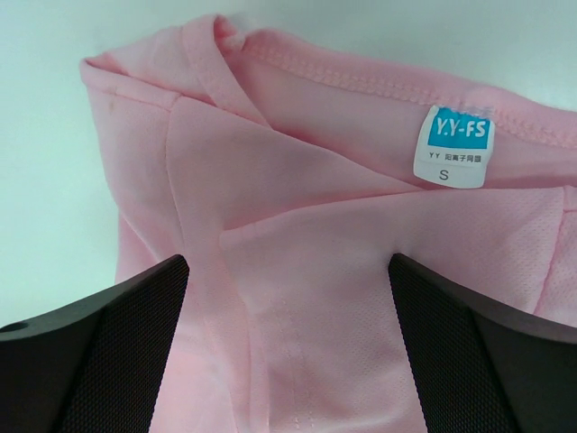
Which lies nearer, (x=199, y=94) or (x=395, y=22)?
(x=395, y=22)

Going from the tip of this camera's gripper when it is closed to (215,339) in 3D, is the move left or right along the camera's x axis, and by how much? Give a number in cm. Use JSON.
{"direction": "left", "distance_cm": 3.6}

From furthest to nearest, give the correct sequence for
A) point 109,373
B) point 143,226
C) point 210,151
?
1. point 143,226
2. point 210,151
3. point 109,373

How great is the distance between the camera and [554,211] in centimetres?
13.2

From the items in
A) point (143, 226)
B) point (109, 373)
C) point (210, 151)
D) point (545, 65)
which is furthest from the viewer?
point (143, 226)

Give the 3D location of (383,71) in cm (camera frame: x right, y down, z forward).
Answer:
(3.7, -5.8, 13.6)

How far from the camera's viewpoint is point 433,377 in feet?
0.353

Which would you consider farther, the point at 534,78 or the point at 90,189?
the point at 90,189

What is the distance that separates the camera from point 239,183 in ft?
0.511

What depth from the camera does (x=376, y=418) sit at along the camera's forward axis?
165 millimetres

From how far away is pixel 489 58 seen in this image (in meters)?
0.122

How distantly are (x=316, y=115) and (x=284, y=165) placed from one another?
0.082 ft

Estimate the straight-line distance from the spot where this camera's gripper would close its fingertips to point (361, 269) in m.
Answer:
0.033

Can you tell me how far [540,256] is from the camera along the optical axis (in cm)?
13.5

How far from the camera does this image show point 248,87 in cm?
15.2

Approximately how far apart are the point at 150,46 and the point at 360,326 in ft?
0.516

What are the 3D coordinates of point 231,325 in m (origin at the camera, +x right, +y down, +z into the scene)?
(-0.029, 0.051, 0.174)

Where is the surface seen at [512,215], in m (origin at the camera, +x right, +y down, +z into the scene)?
(0.087, -0.002, 0.135)

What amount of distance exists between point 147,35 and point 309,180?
0.098 metres

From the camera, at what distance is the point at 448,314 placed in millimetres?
97

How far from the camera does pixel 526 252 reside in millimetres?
136

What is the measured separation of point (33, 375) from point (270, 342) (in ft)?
0.385

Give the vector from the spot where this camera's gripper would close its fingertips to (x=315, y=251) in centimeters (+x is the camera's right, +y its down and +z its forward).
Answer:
(1.3, -0.5, 0.4)

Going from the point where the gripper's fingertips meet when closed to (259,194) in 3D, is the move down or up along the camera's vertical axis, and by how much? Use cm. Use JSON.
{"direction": "up", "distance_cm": 2.9}

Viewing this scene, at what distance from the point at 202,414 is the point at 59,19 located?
0.722ft

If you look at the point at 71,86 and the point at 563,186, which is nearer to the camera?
the point at 563,186

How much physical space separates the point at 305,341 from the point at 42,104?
184mm
